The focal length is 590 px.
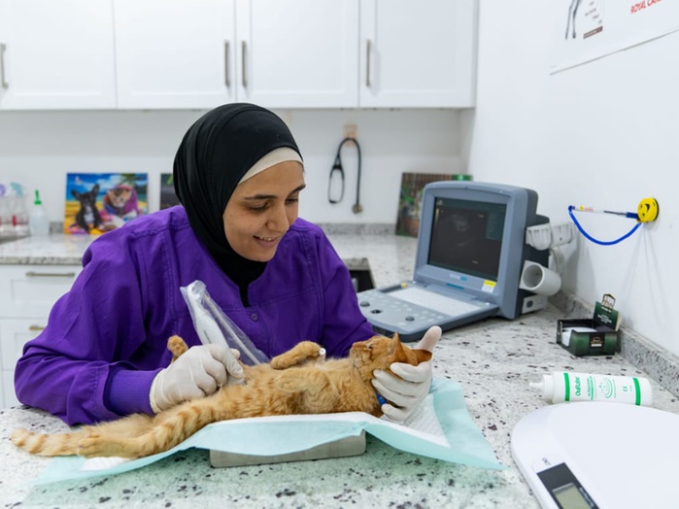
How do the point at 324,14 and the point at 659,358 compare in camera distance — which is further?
the point at 324,14

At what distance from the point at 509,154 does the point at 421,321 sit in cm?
99

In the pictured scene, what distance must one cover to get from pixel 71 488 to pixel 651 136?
1308 mm

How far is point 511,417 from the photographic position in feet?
3.39

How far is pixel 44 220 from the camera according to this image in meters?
3.07

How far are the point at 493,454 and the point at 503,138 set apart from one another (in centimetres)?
168

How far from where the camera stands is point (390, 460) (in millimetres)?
869

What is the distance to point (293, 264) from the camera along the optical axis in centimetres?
134

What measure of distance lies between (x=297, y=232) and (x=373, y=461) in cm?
63

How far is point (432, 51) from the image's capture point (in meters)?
2.75

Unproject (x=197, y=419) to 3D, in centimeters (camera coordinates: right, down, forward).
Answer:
(-21, 24, 86)

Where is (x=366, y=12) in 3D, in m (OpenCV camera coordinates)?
(0.12, -1.10, 2.69)

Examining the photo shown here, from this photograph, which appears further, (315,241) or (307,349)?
(315,241)

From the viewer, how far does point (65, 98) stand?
276cm

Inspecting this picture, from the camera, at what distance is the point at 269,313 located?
1.27 metres

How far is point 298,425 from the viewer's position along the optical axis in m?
0.85

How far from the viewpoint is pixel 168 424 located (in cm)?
84

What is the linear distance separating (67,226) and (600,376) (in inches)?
110

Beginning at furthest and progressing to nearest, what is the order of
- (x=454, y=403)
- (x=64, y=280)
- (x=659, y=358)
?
1. (x=64, y=280)
2. (x=659, y=358)
3. (x=454, y=403)

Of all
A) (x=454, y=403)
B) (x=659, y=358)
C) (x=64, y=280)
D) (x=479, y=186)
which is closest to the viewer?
(x=454, y=403)

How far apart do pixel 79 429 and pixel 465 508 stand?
0.62m

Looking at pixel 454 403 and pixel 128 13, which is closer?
pixel 454 403

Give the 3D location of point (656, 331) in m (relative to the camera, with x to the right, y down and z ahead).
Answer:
(0.69, 0.17, 1.31)
